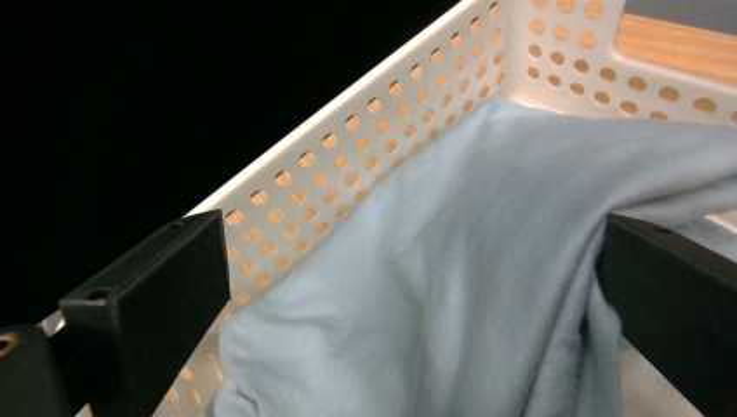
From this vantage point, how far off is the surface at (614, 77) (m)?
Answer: 0.198 metres.
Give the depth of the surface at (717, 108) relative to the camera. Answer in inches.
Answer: 6.7 inches.
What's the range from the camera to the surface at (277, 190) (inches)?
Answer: 7.4 inches.
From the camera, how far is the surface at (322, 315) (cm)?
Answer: 18.1 centimetres.
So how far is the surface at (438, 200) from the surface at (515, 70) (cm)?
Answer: 11.3 centimetres.
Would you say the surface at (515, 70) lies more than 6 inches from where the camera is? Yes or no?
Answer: Yes.
